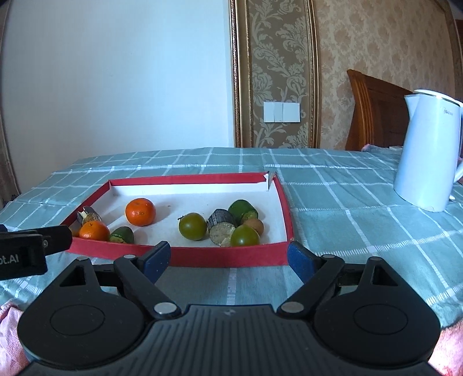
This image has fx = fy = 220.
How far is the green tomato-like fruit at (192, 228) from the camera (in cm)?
27.7
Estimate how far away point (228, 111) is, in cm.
88.2
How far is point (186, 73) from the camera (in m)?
0.796
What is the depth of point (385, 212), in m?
0.301
